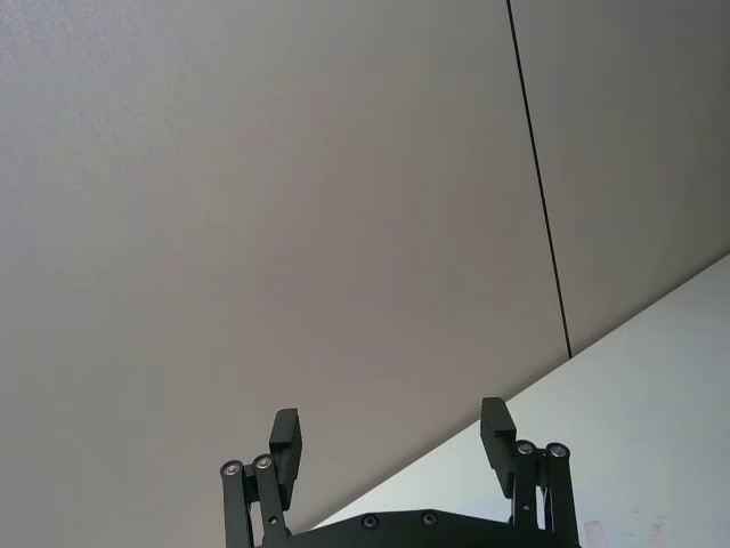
shallower of the surface at (333, 17) and the surface at (14, 285): surface at (14, 285)
shallower of the surface at (152, 458) and the surface at (405, 115): surface at (152, 458)
shallower of the surface at (159, 96) and the surface at (357, 476): surface at (159, 96)
depth to the surface at (137, 70) (centimeters): 28.9
